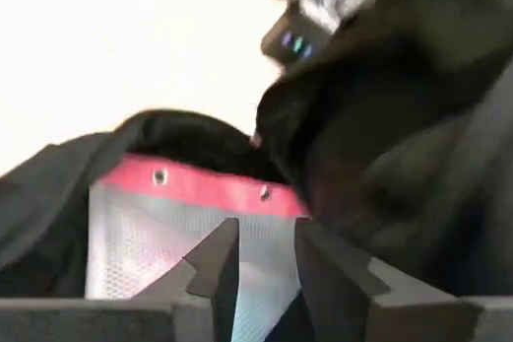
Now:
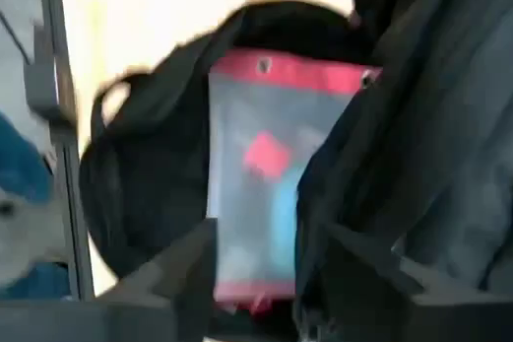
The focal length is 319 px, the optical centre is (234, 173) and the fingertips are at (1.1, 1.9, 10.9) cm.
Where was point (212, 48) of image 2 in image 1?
[104, 152]
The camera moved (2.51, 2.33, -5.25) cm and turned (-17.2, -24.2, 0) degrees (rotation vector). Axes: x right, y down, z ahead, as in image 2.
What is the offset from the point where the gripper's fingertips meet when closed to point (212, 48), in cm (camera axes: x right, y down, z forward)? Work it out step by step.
Same point in image 1: (104, 152)
Lens distortion: small
With the camera's turn undone = (104, 152) rotated by (17.2, 24.2, 0) degrees = (243, 55)
Parallax in x = 243 - 212 = 31 px
Pixels from centre = 243 - 234 = 9 px
Depth = (focal length * move right - pixels from centre * move ahead) / parallax = (319 * 2.51 - 9 * (-5.25)) / 31 = (800.69 - (-47.25)) / 31 = 847.94 / 31 = 27.4 cm
Right of the camera = (x - centre x) * depth / focal length = (212 - 234) * 27.4 / 319 = -1.9 cm
Down from the camera = (y - centre y) * depth / focal length = (48 - 173) * 27.4 / 319 = -10.7 cm
Offset = (right, down, depth) - fingertips = (-1.9, -10.7, 27.4) - (1.1, 1.9, 10.9) = (-3.0, -12.6, 16.5) cm
Would closing now pinch that exact spot? no
